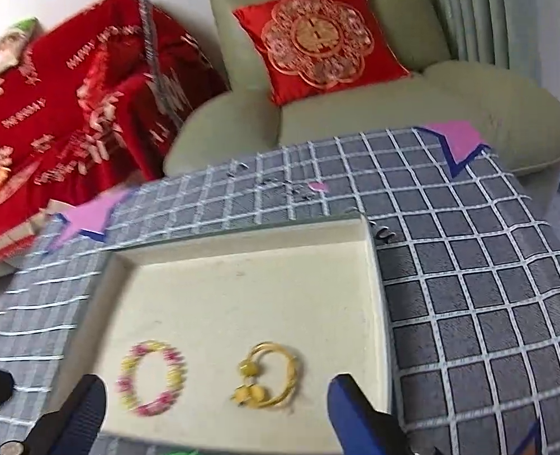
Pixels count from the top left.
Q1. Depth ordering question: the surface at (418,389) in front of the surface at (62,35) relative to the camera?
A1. Yes

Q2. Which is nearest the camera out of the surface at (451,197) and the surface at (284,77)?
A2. The surface at (451,197)

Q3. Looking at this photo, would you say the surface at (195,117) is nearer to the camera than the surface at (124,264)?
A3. No

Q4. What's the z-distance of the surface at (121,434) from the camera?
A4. Roughly 9.0 inches

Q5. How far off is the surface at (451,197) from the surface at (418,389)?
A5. Roughly 9.0 inches

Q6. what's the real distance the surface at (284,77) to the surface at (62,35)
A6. Roughly 43.4 inches

